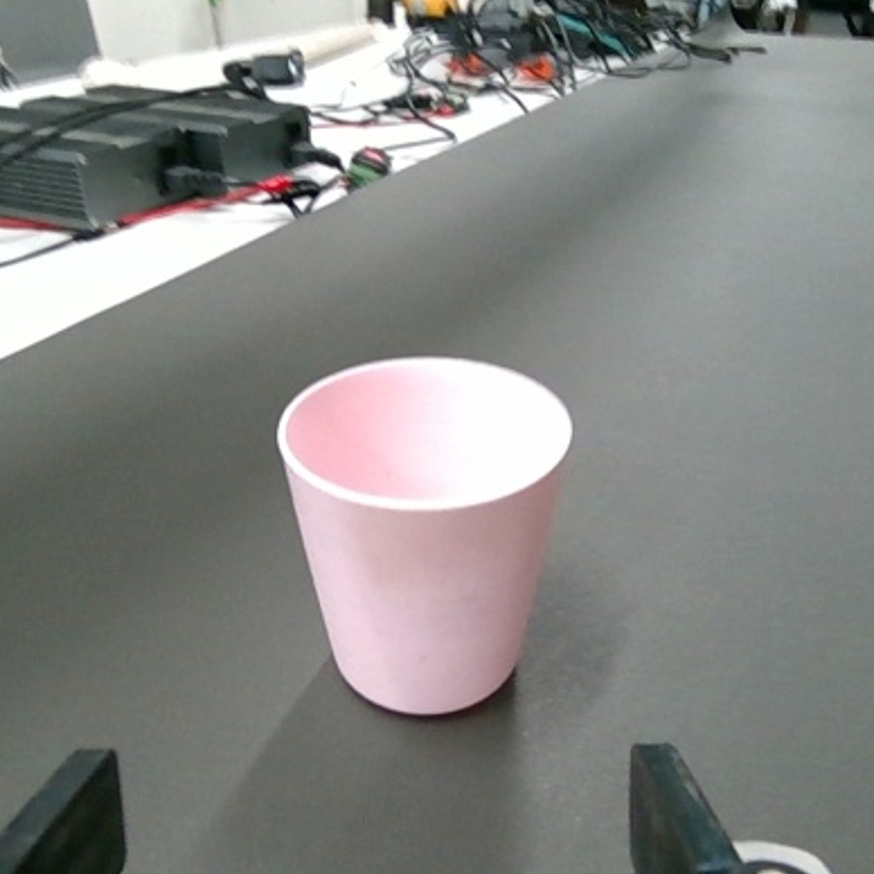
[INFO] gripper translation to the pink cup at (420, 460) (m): 0.006 right / 0.058 up / 0.105 forward
